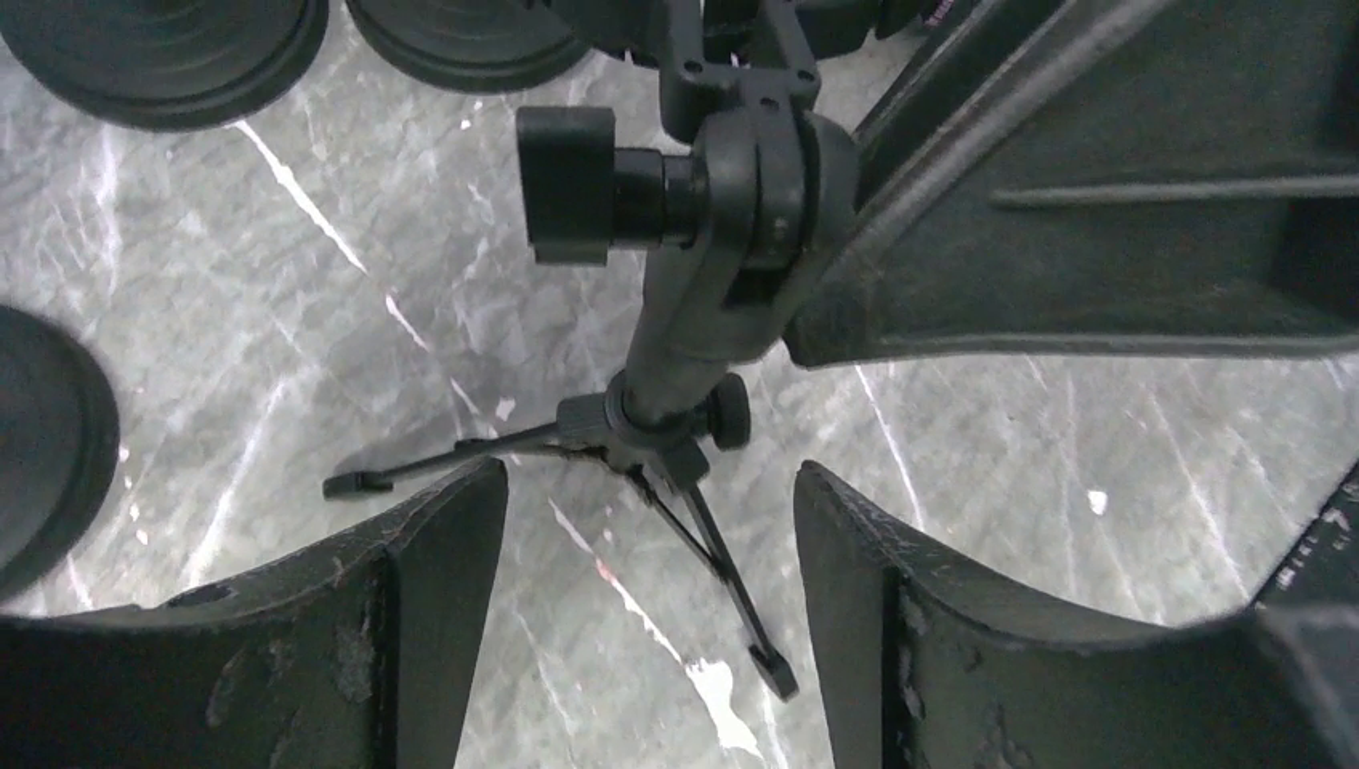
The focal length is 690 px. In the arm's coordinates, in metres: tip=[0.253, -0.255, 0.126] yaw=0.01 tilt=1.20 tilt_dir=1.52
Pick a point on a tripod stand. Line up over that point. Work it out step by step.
Tripod stand: at (733, 212)
Going straight down, the gripper lands at: (610, 525)
Offset right in the picture ~ -0.002 m
Offset up in the picture ~ 0.012 m
Picture right, in the arm's axes = (cos(yaw), sin(yaw)) = (cos(0.01), sin(0.01)) = (1.000, 0.010)
Picture up, in the arm's axes = (-sin(yaw), cos(yaw)) = (-0.010, 1.000)
Move = offset right * picture right + offset up * picture up = -0.002 * (1.000, 0.010) + 0.012 * (-0.010, 1.000) = (-0.002, 0.012) m
Target = tip + move = (0.253, -0.255) + (-0.002, 0.012) = (0.251, -0.243) m
Length of the move = sqrt((-0.002)**2 + 0.012**2) = 0.012 m
Lined up before the move (within 0.02 m)? 0.012 < 0.02, so yes
